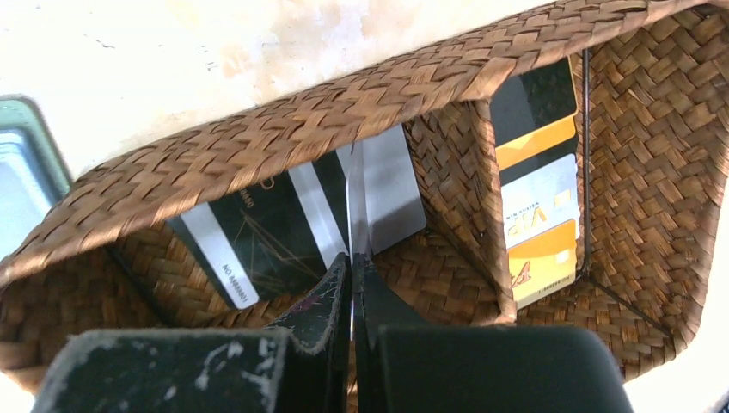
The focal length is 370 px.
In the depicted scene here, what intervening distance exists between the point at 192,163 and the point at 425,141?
95mm

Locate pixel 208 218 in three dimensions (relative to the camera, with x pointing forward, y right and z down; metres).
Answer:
(0.170, -0.072, 0.005)

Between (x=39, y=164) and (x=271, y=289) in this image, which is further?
(x=271, y=289)

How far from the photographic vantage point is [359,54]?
0.558 ft

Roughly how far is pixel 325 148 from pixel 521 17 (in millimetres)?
129

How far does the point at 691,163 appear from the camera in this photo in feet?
0.56

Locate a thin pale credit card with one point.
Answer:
(353,202)

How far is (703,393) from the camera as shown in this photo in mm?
427

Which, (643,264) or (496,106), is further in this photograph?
(643,264)

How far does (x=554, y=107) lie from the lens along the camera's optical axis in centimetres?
19.8

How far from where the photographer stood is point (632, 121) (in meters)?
0.19

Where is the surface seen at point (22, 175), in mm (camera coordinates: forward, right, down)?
(144, -134, -13)

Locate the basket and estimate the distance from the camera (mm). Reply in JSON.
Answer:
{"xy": [284, 129], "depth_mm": 116}

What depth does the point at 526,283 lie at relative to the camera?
239 mm

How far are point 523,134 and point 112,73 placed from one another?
193 millimetres

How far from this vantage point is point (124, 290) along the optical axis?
0.16 metres

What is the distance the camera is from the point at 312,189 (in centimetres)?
17.8

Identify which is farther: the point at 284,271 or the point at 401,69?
the point at 284,271

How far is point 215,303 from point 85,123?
3.93 inches
